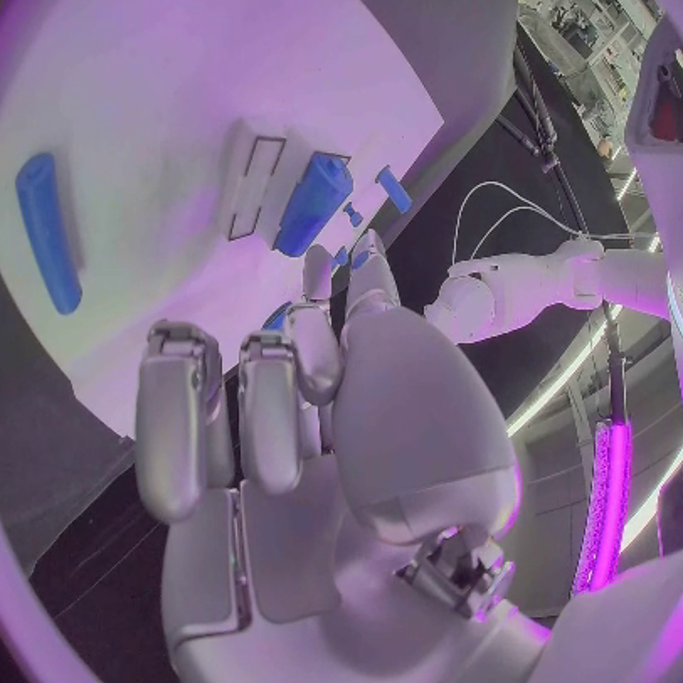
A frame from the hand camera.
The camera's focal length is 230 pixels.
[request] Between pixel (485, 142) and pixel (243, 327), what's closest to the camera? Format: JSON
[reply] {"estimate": "pixel (243, 327)"}
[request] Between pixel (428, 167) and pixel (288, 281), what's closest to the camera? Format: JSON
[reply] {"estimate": "pixel (288, 281)"}
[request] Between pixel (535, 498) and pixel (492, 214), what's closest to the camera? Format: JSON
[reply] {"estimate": "pixel (492, 214)"}
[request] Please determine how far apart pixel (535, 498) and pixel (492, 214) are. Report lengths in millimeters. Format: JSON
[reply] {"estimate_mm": 2670}
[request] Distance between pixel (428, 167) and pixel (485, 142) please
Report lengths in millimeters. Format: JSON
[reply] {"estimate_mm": 363}
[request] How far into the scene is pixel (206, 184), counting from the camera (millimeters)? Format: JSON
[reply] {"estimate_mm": 88}
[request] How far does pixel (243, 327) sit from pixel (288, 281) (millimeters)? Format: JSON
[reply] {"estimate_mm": 74}
